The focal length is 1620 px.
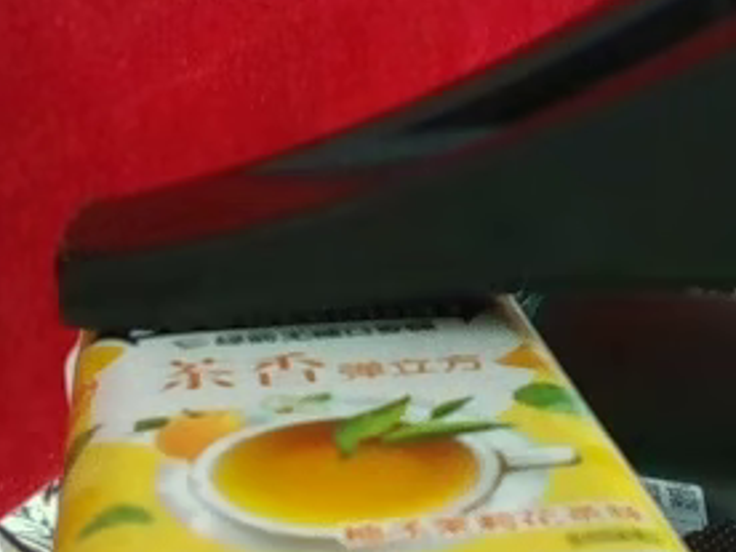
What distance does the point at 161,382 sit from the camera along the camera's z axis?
126 mm

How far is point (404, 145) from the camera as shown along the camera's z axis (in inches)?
6.09

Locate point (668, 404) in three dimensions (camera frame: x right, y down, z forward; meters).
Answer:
(0.096, 0.041, 0.524)

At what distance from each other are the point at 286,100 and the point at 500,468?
0.41 m

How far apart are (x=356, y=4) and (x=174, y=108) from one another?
0.10 meters

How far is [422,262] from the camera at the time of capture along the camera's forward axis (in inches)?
5.43

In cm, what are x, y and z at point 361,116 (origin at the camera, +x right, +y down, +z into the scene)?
(-0.2, -5.3, 54.4)

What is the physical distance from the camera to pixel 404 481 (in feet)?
0.33

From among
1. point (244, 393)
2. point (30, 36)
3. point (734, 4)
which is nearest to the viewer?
point (244, 393)

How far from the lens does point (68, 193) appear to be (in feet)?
1.39

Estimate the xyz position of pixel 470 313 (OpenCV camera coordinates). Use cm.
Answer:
(0.9, 0.3, 14.0)

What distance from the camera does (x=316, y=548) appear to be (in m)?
0.09

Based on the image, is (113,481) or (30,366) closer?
(113,481)

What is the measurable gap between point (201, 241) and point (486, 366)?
29mm

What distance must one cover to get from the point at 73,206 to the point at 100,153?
0.056 ft

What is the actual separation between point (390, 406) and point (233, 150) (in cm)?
37.4

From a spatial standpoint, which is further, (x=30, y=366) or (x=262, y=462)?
(x=30, y=366)

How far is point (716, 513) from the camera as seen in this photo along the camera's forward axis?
1.719 feet

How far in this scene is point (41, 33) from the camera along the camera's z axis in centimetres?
40.8

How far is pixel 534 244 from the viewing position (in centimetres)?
13.8

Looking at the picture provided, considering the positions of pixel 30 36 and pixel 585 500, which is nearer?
pixel 585 500

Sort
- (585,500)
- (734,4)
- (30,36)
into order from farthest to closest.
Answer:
(30,36) → (734,4) → (585,500)

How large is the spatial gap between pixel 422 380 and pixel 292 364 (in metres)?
0.01
